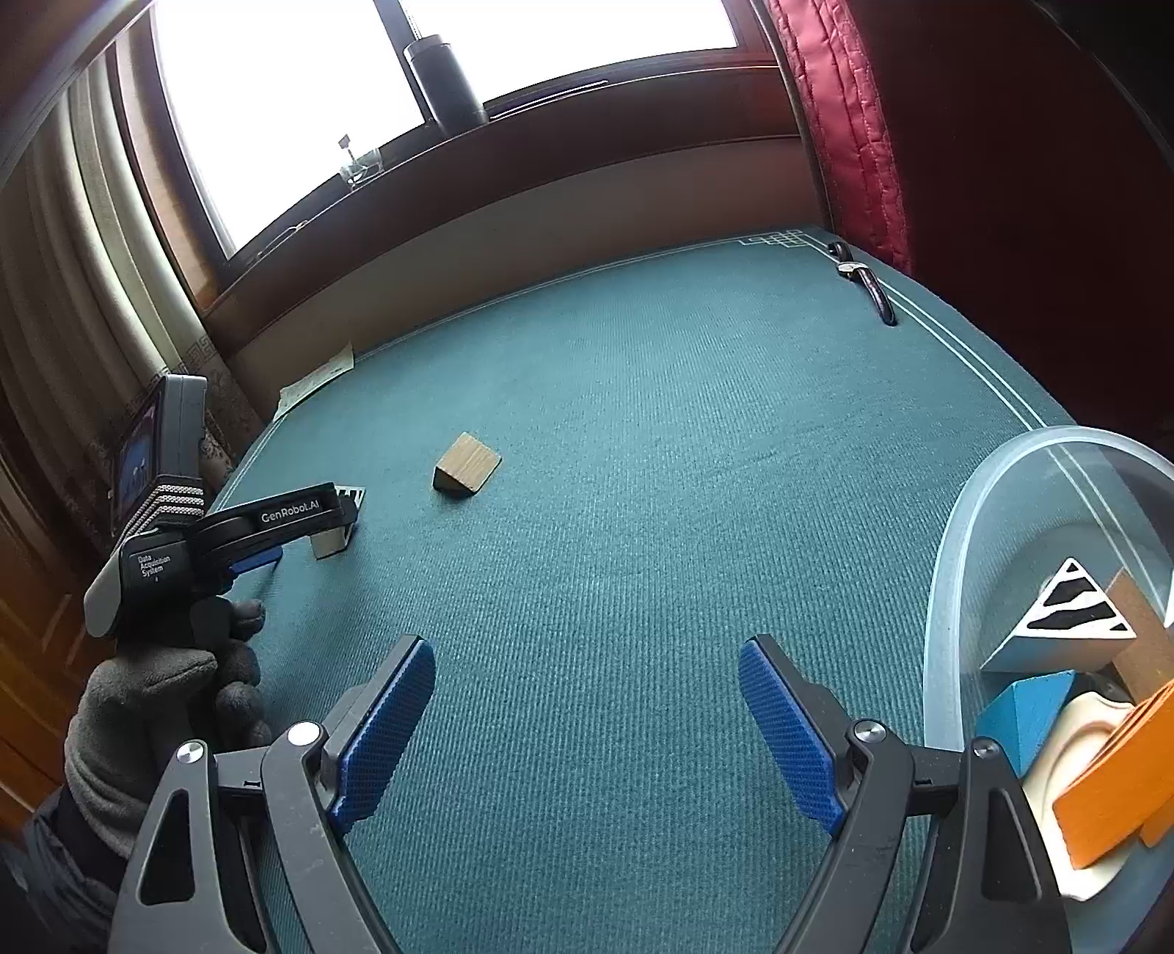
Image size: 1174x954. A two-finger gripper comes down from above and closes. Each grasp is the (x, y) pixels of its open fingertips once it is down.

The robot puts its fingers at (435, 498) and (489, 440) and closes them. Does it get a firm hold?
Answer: Yes

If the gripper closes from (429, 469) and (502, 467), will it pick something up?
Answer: No

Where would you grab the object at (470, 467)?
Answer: [[440, 506], [494, 434]]

